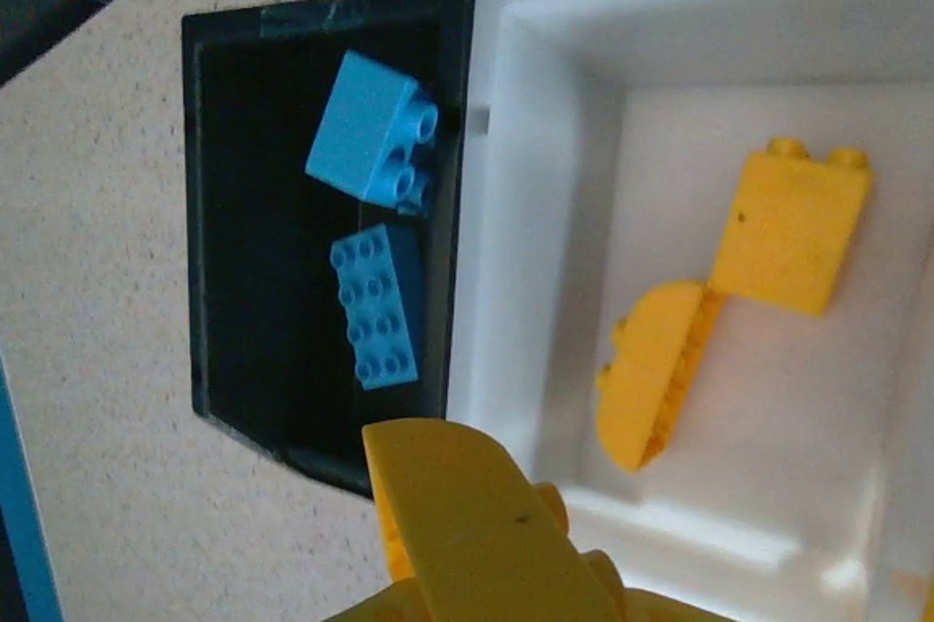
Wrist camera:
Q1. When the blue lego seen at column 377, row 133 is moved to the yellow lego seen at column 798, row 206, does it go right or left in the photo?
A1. Right

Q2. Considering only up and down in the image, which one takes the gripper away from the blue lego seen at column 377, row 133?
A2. Down

